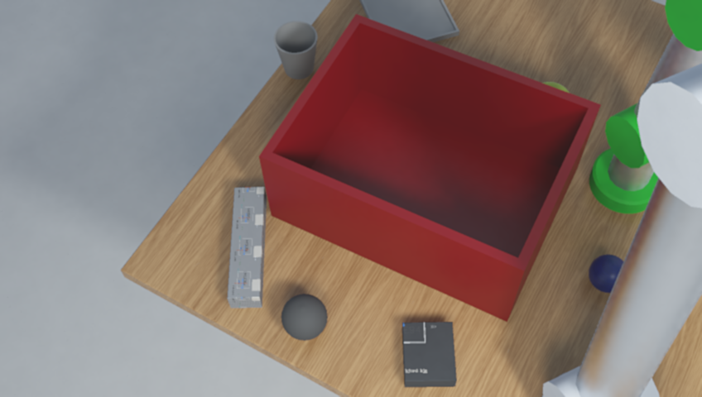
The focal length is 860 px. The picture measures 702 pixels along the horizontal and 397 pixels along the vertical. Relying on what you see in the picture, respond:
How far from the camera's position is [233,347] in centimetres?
216.9

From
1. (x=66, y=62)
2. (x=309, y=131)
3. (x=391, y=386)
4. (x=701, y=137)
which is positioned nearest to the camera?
(x=701, y=137)

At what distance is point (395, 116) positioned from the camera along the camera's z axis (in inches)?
57.30

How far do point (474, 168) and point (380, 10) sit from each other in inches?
14.83

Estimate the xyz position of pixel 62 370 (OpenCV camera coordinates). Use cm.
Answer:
(-71.9, 43.0, 214.8)

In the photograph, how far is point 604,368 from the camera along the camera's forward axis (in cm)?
95.5

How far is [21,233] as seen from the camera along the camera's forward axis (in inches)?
92.64

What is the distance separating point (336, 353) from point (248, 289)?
0.520 ft

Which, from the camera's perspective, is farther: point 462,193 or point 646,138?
point 462,193

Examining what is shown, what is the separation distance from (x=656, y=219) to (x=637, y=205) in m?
0.622

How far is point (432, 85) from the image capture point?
1.382m

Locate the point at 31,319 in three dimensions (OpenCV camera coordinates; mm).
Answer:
(-824, 312, 2222)

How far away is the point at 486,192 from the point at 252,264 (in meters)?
0.390

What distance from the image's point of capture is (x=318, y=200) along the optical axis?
1.241m

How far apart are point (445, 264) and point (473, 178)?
228 millimetres

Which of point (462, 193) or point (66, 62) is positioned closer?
point (462, 193)

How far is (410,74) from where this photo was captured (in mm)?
1386

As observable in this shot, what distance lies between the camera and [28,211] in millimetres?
2389

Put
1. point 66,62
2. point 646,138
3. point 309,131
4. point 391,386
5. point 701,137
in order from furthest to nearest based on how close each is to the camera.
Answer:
1. point 66,62
2. point 309,131
3. point 391,386
4. point 646,138
5. point 701,137

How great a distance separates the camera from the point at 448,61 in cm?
131.6

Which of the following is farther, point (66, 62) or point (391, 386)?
point (66, 62)

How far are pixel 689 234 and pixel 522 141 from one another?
2.265 feet

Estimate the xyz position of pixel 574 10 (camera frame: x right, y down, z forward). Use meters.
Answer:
(0.407, -0.343, 1.572)
